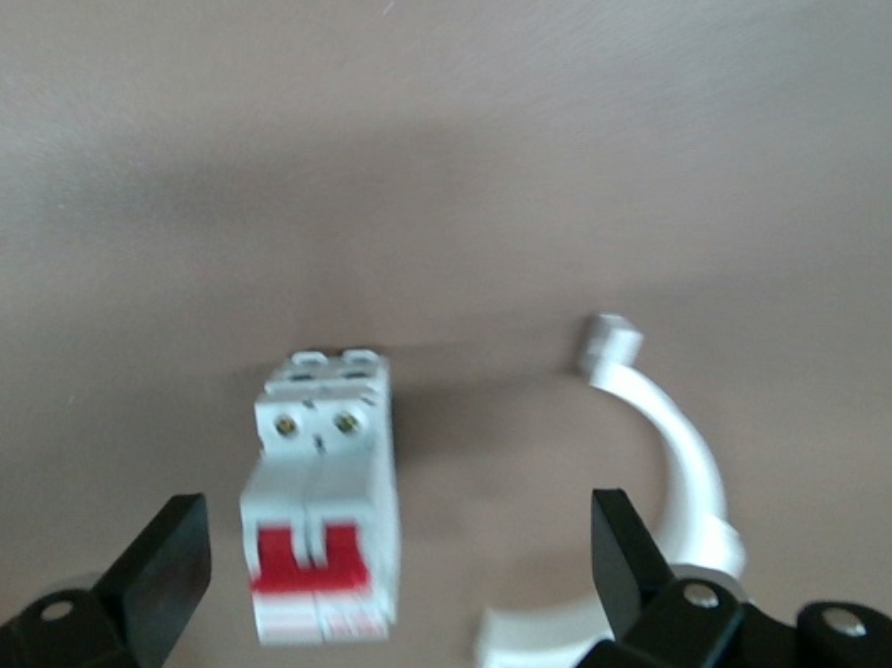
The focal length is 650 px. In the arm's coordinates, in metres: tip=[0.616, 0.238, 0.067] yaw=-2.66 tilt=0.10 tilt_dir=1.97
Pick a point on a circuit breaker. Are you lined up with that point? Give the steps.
Circuit breaker: pixel (318, 498)
Where the gripper would land: (412, 391)
Gap right in the image ≈ -0.022 m
Gap up in the image ≈ -0.003 m
Image right, in the arm's axes = (cos(yaw), sin(yaw)) = (cos(-2.66), sin(-2.66)) = (-0.886, -0.463)
Image up, in the arm's axes = (-sin(yaw), cos(yaw)) = (0.463, -0.886)
Move = gap right * image right + gap up * image up = -0.022 * (-0.886, -0.463) + (-0.003) * (0.463, -0.886) = (0.018, 0.013) m
Target = tip + move = (0.616, 0.238) + (0.018, 0.013) = (0.634, 0.251) m
Distance to move = sqrt(0.018^2 + 0.013^2) = 0.022 m
Lined up (within 0.02 m)? 0.022 >= 0.02, so no
